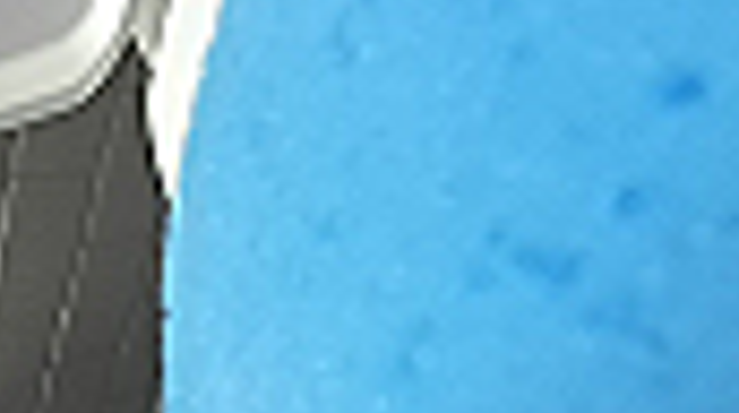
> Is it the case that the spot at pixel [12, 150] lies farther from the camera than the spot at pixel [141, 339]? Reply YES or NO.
NO
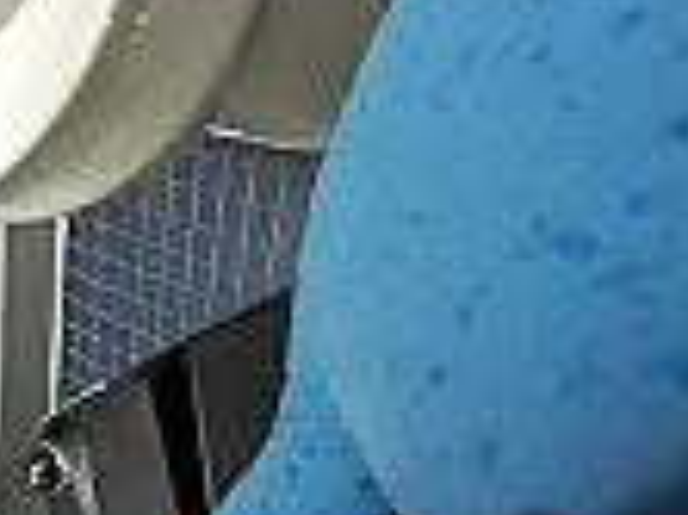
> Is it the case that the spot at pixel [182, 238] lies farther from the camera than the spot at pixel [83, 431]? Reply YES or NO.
YES
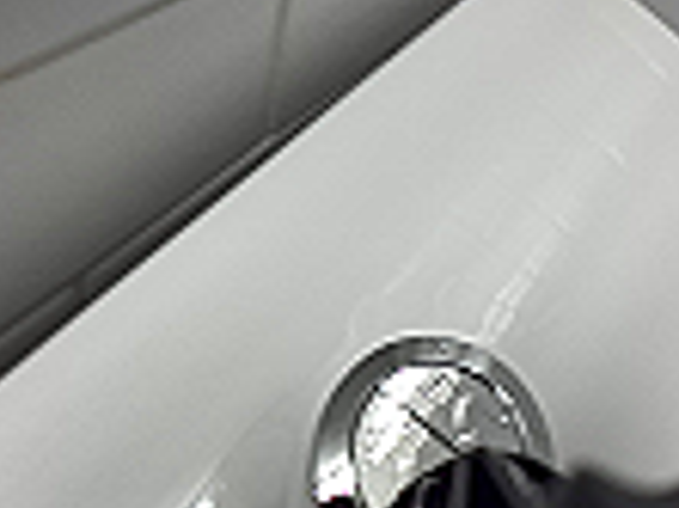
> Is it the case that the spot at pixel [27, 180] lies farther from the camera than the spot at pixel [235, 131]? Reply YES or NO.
NO
